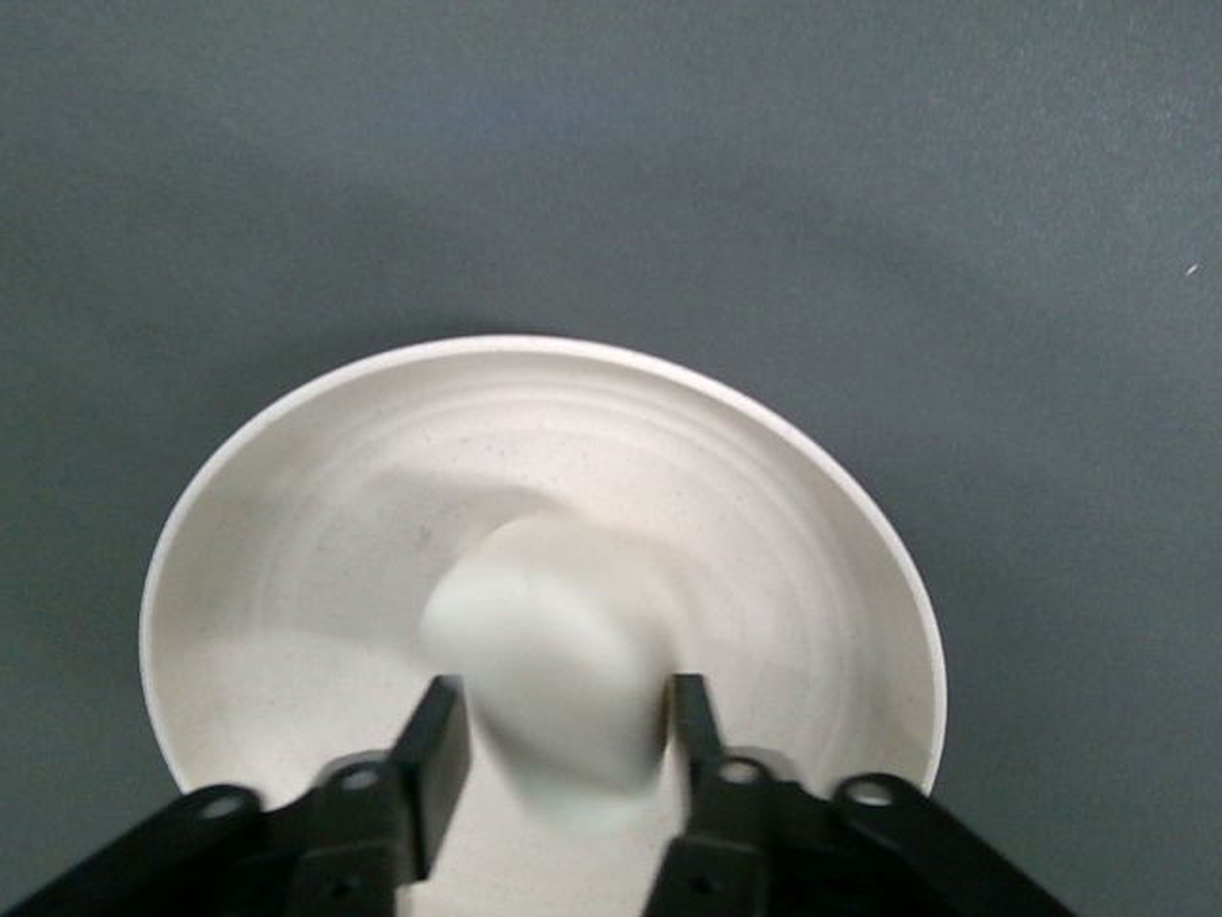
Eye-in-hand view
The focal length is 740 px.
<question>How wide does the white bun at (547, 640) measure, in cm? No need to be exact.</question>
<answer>6</answer>
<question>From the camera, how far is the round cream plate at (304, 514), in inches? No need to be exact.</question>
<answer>7</answer>
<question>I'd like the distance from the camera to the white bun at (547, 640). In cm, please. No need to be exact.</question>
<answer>17</answer>
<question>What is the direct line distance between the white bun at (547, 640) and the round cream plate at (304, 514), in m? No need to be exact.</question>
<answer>0.07</answer>
